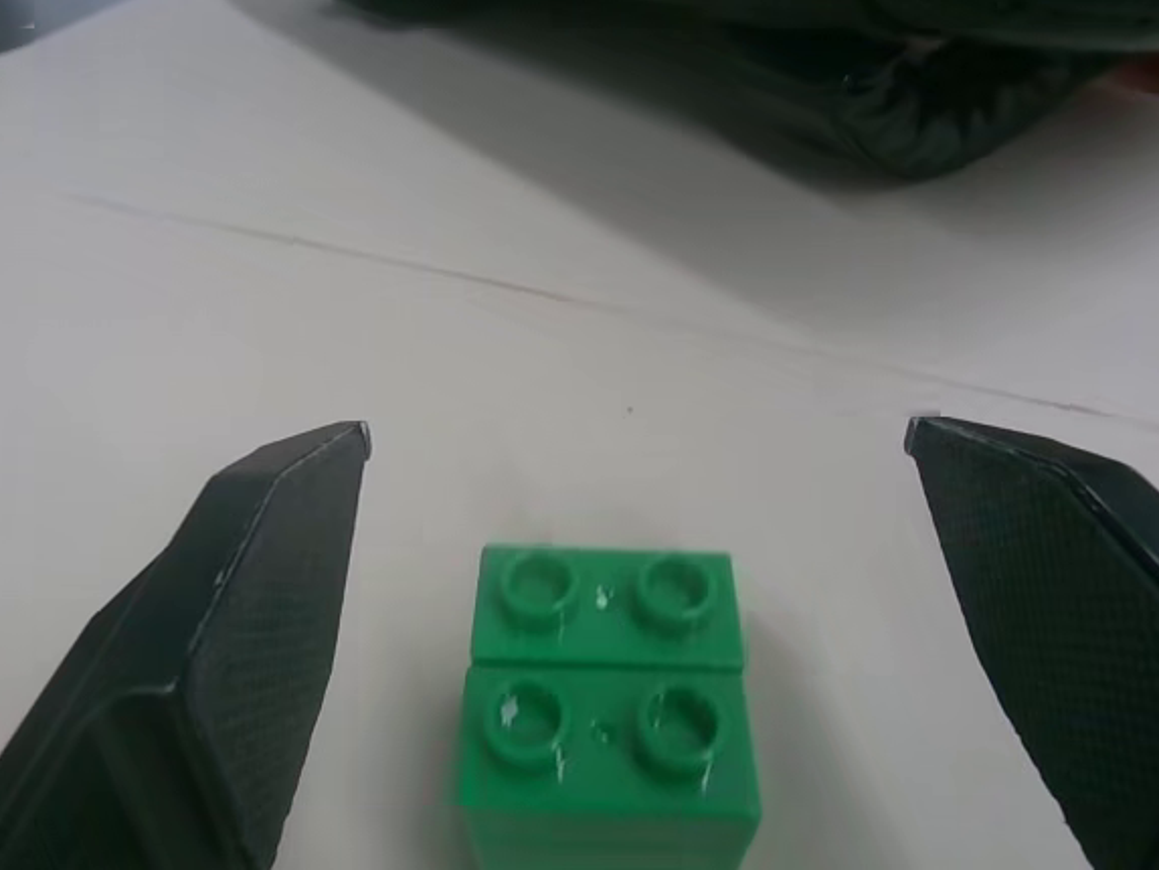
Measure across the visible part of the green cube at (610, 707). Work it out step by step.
Real span: about 3.4 cm
Opposite edges: (462, 707), (747, 707)
Span in pixels = 747 - 462 = 285 px
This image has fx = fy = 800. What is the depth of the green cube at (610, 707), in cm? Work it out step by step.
Distance from the camera = focal length * real span / span in pixels = 800 * 3.4 / 285 = 9.5 cm
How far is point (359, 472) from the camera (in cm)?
10.0
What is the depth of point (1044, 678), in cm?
7.4
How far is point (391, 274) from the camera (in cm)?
21.2
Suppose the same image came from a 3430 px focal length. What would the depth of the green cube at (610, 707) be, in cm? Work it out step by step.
Distance from the camera = focal length * real span / span in pixels = 3430 * 3.4 / 285 = 40.9 cm
